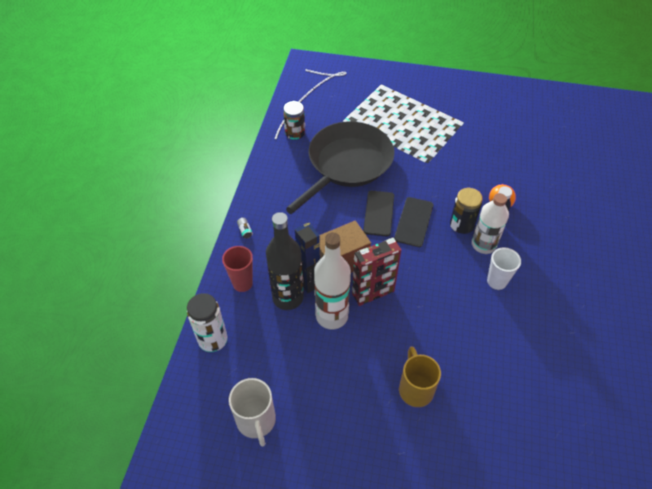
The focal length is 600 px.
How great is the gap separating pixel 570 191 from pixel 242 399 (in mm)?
1037

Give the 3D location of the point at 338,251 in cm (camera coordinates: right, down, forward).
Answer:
(2.5, 1.4, 119.1)

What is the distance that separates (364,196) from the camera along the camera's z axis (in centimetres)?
163.2

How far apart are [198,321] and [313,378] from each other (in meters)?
0.283

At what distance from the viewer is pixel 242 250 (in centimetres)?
140.5

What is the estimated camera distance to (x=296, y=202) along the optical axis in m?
1.526

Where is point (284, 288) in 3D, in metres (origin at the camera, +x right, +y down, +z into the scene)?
(-0.094, 0.100, 1.344)

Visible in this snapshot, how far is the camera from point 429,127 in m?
1.790

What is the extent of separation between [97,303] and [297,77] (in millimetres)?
1130

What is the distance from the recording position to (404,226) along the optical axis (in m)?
1.559

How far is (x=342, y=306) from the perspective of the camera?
132.0 centimetres

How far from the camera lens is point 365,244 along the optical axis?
1418mm

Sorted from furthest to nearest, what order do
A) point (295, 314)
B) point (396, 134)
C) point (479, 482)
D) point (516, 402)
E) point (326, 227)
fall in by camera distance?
point (396, 134) > point (326, 227) > point (295, 314) > point (516, 402) > point (479, 482)

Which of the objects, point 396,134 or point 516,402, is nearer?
point 516,402

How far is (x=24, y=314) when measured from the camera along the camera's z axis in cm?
222.8

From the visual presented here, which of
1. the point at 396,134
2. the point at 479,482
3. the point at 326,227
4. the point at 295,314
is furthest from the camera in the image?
the point at 396,134

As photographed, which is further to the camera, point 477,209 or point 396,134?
point 396,134

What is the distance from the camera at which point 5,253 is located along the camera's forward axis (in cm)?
239.4

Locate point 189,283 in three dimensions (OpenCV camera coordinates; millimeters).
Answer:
(-526, 149, 2309)

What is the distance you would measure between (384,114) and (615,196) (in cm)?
69.4

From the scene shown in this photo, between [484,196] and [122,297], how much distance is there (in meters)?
1.403

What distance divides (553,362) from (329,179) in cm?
71.9

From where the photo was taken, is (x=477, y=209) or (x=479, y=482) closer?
(x=479, y=482)
